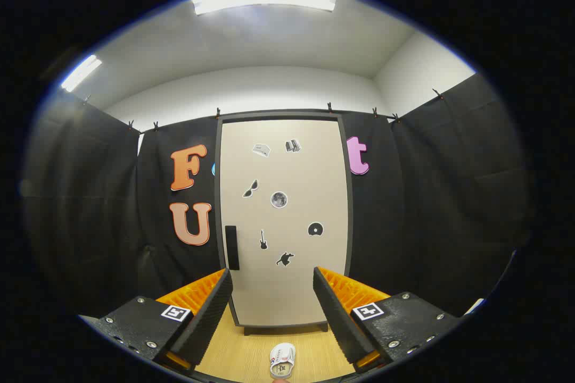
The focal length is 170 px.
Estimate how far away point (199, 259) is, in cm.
92.0
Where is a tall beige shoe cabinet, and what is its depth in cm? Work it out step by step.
Pixel: (283, 223)
Opposite edges: (220, 221), (351, 219)
Span in pixels = √((351 − 220)² + (221 − 219)²) = 131 px
Actual span ≈ 33.9 cm
Depth = focal length × actual span ÷ span in pixels = 170 × 33.9 ÷ 131 = 44.0 cm
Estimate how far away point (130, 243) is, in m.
0.750
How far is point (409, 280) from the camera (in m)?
0.813
